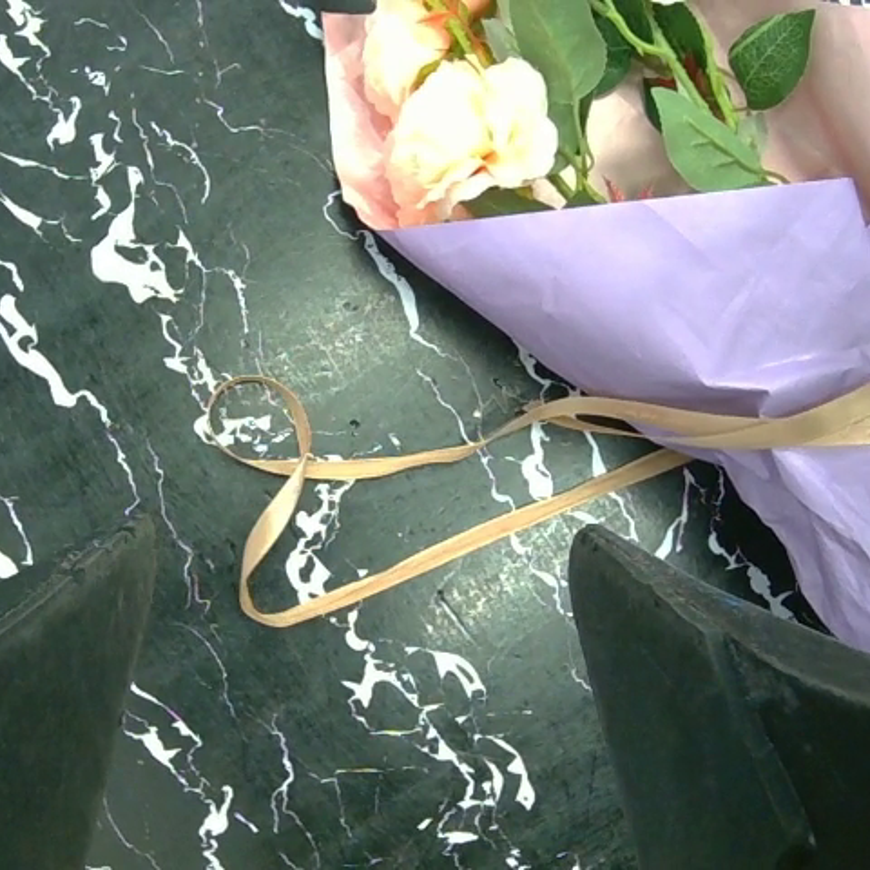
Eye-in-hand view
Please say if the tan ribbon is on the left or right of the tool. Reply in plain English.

Right, no doubt.

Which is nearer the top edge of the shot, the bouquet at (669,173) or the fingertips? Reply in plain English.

The bouquet at (669,173) is closer to the top edge than the fingertips.

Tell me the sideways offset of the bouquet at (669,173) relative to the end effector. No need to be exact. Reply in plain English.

Maybe 13 cm to the right.

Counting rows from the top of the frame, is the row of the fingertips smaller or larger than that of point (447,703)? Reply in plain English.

The row number is smaller for the fingertips.

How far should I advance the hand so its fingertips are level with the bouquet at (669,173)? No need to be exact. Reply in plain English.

22 cm from the fingertips.

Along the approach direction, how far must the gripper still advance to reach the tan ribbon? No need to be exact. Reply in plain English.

9 cm forward.

